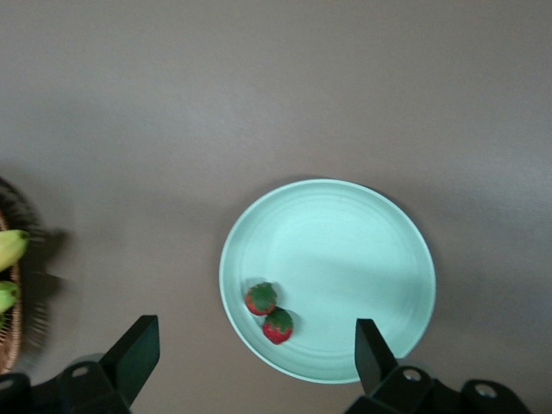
Determine whether the point at (174, 96) is positioned farther from the camera than the point at (426, 261). Answer: Yes.
